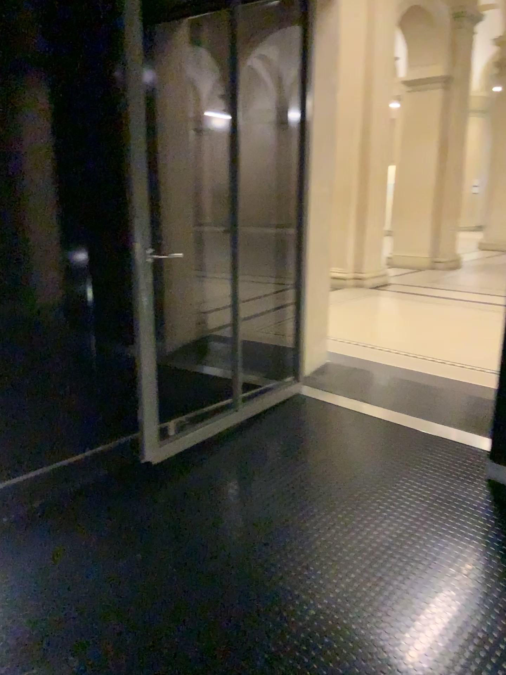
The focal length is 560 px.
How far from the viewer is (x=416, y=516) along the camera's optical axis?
242 cm

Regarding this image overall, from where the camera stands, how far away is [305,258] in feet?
13.3

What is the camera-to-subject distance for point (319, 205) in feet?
13.3

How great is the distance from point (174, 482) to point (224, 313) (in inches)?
38.1

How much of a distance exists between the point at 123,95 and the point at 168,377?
1.44 meters

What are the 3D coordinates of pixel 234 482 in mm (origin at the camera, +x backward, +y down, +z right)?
(-2740, 744, -85)

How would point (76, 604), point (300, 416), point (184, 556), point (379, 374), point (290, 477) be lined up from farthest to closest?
point (379, 374) → point (300, 416) → point (290, 477) → point (184, 556) → point (76, 604)

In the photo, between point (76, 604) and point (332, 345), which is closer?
point (76, 604)

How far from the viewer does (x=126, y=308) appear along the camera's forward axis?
2.82 meters

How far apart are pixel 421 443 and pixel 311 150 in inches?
83.0

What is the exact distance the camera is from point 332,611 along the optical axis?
1932 mm

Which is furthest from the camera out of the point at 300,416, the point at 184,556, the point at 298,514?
the point at 300,416

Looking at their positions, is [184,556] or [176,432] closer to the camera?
[184,556]

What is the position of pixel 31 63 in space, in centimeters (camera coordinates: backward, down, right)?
(-229, -109, -90)

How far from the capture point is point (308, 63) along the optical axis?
3760mm

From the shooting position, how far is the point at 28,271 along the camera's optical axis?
242 centimetres

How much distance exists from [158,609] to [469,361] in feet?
10.9

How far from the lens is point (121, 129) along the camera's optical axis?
263 cm

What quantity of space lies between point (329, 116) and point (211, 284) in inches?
65.7

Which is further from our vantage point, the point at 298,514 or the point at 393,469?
the point at 393,469

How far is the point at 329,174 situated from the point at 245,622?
3.11 metres

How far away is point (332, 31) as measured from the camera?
3885 millimetres

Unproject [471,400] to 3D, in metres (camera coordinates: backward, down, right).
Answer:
(-3.57, 0.45, 1.40)
